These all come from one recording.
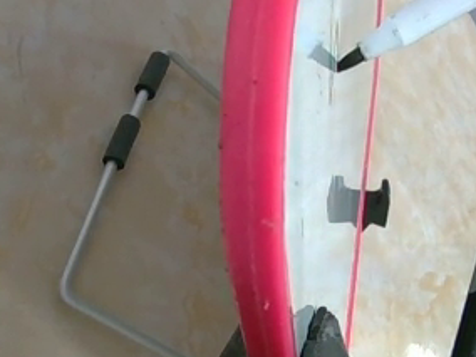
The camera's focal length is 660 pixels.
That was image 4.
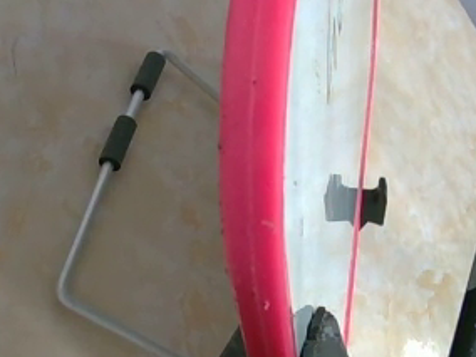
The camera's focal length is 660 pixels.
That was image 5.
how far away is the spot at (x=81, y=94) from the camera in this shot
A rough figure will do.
30 cm

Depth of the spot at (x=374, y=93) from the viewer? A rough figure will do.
50 cm

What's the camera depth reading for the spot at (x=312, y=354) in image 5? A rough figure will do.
11 cm

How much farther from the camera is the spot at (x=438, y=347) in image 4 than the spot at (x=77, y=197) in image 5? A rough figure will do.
16 cm

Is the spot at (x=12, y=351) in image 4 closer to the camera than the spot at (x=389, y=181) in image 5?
yes

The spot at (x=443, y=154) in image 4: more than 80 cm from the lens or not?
no

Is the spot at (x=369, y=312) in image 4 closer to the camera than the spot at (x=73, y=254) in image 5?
no

